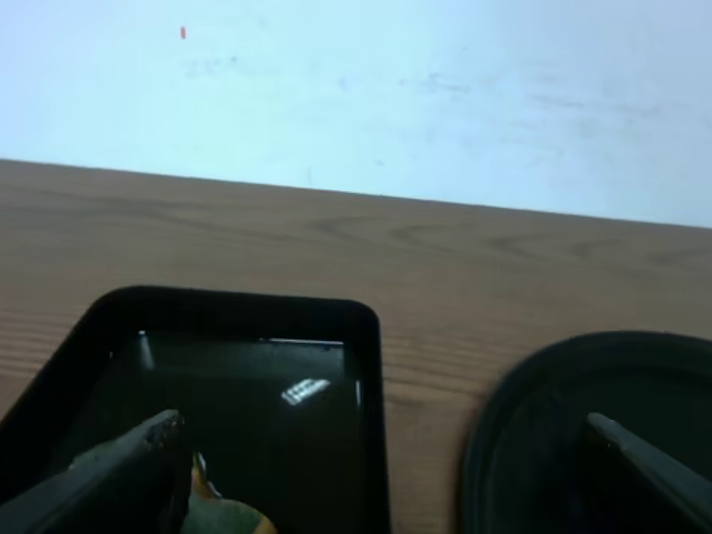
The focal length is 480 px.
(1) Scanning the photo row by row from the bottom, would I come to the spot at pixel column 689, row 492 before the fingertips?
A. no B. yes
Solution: B.
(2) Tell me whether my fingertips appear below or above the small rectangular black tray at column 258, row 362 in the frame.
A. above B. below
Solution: B.
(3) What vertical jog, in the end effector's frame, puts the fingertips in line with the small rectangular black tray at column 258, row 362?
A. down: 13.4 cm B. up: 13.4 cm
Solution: A.
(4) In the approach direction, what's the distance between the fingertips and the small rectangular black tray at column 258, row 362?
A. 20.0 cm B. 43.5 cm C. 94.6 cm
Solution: A.
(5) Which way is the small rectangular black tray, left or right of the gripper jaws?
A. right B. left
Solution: B.
